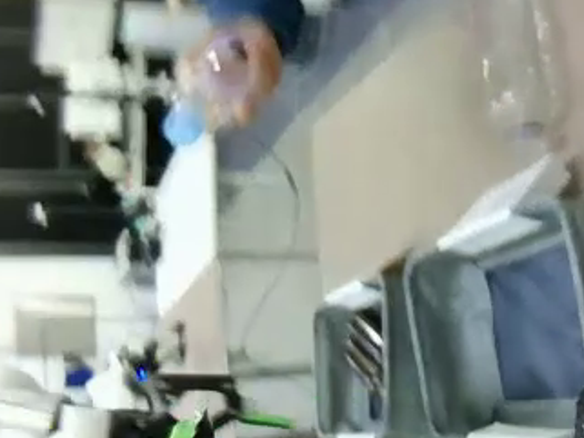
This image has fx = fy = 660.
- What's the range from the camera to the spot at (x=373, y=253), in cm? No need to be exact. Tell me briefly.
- The camera is separated from the spot at (x=373, y=253) by 106 cm.
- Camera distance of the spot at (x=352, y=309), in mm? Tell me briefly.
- The spot at (x=352, y=309) sits 1020 mm from the camera.
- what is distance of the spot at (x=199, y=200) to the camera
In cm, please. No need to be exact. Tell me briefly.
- The z-distance from the camera to the spot at (x=199, y=200) is 222 cm.
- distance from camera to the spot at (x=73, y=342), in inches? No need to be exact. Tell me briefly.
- Along the camera's viewing axis, the spot at (x=73, y=342) is 230 in out.
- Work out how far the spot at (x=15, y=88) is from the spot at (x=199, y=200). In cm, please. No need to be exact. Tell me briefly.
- As the crow flies, the spot at (x=15, y=88) to the spot at (x=199, y=200) is 487 cm.
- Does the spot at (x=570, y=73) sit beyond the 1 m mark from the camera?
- Nope.
